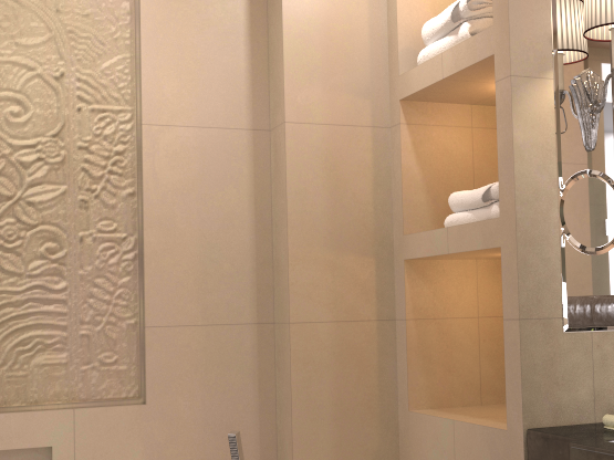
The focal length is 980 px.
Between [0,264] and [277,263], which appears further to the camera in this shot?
[277,263]

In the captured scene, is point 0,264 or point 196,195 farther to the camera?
point 196,195

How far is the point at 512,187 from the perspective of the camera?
255 centimetres

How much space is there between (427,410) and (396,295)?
1.27ft

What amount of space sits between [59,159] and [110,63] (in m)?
0.35

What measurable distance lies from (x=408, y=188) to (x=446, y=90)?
34 cm

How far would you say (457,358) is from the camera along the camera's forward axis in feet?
10.5

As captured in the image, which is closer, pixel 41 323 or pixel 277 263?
pixel 41 323

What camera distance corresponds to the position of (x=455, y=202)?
295 cm

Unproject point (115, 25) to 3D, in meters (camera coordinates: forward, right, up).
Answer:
(3.17, -0.60, 0.65)

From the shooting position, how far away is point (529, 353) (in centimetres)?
251

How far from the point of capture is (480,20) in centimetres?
287

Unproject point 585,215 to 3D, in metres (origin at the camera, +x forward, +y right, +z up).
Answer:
(2.60, 0.75, 0.04)

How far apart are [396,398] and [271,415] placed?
0.41 metres

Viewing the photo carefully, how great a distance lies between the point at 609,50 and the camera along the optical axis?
267 centimetres

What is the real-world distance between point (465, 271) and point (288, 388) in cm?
70

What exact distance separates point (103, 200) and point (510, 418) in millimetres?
1425

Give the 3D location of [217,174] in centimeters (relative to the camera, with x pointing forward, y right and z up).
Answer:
(322, -29, 18)

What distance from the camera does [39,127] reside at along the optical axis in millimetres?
3067

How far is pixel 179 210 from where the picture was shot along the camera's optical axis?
3.16m

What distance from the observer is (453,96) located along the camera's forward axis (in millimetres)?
3170
